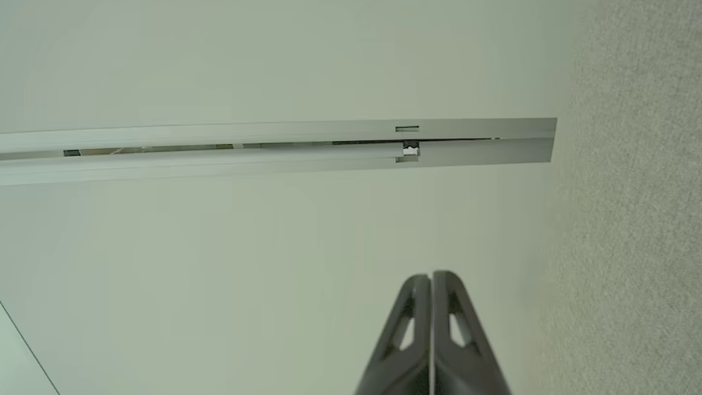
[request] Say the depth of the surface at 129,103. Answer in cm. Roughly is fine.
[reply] Approximately 75 cm.
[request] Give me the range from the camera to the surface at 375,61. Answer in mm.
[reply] Somewhere near 679 mm.
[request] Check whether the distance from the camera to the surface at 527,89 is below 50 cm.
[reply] No
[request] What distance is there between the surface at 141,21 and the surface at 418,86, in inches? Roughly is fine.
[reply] Straight line: 15 in.
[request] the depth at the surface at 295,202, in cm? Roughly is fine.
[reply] About 80 cm.
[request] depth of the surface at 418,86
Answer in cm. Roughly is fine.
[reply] I'd say 69 cm.
